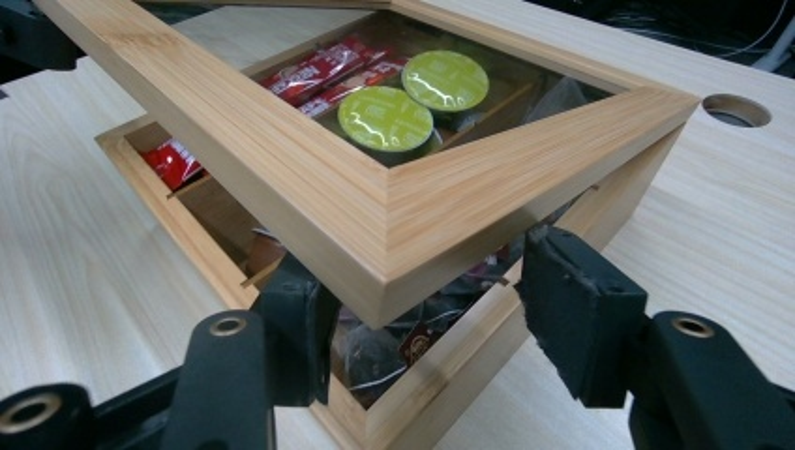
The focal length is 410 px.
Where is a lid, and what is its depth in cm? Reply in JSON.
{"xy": [445, 79], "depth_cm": 24.8}
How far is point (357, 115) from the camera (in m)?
0.23
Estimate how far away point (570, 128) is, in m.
0.14
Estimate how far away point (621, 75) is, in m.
0.22
